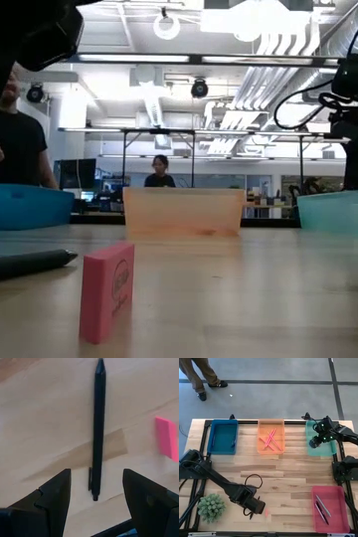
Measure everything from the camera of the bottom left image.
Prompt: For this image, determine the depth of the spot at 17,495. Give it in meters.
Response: It's about 0.174m away.

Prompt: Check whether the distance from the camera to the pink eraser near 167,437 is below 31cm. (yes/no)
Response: Yes.

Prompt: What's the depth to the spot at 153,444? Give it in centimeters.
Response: The depth is 18.7cm.

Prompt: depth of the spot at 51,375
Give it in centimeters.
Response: Roughly 13.6cm from the viewpoint.

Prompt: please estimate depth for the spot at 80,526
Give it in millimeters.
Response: 214mm from the camera.

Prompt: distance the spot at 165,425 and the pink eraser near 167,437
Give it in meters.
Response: Somewhere around 0.012m.

